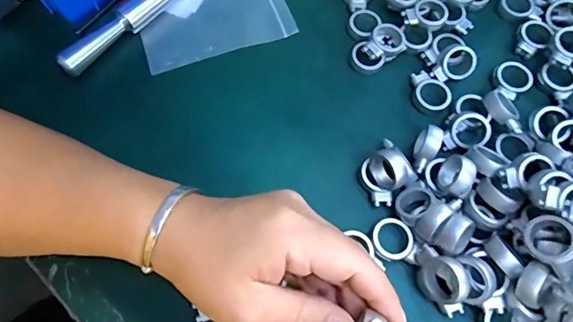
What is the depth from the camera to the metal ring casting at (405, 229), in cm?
28.4
